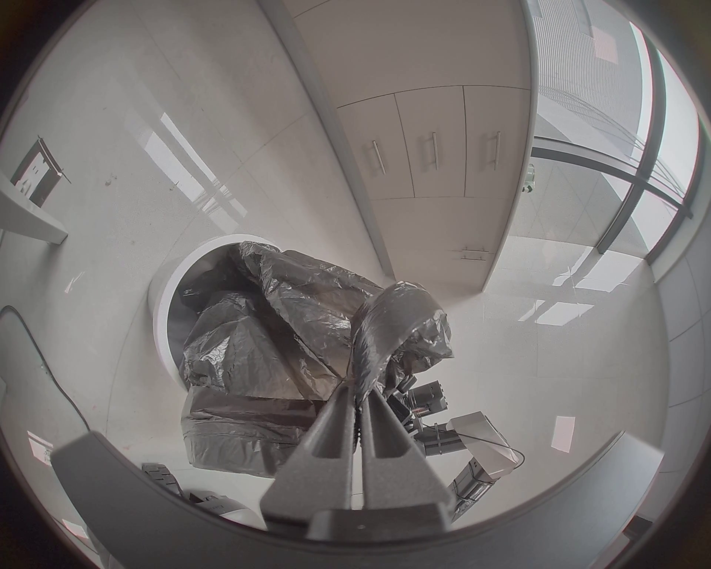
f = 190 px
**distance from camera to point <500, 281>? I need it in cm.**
Its depth is about 124.4 centimetres.

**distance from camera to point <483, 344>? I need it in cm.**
Its depth is about 108.6 centimetres.

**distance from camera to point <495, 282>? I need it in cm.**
Its depth is about 125.5 centimetres.

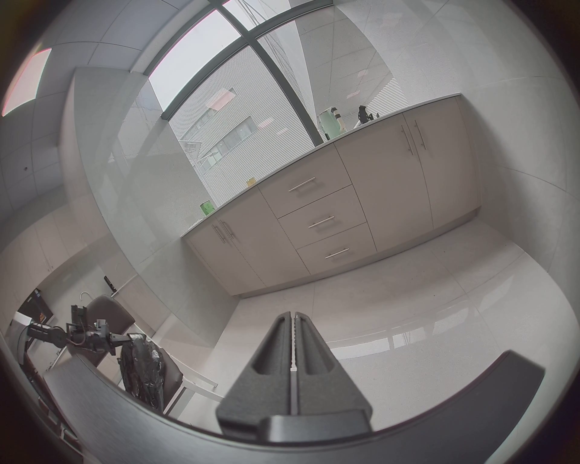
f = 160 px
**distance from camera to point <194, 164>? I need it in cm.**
Its depth is about 140.5 centimetres.

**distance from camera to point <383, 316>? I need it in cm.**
Its depth is about 62.0 centimetres.

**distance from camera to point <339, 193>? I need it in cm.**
Its depth is about 76.6 centimetres.

